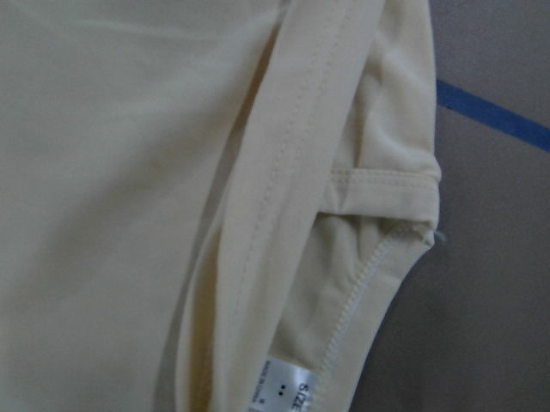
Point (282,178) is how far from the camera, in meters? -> roughly 0.142 meters
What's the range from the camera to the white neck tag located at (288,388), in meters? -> roughly 0.149 meters
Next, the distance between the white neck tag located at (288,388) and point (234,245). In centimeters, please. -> roughly 5.9 centimeters
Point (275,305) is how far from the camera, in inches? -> roughly 5.5 inches
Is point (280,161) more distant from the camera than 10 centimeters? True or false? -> true
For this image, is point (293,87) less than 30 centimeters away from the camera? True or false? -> true
